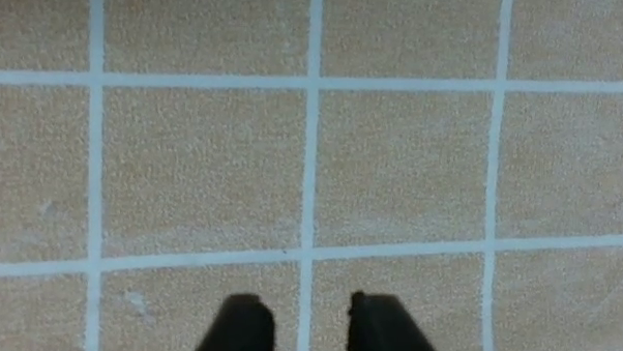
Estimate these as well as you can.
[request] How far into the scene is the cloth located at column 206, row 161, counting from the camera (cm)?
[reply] 20.7 cm
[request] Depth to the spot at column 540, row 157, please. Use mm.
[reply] 238 mm
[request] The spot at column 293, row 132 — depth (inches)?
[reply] 8.4 in
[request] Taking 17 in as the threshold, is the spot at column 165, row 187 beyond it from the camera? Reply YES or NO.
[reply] NO
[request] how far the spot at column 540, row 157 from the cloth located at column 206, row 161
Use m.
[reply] 0.087 m
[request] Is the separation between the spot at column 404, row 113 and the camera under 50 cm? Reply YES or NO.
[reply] YES
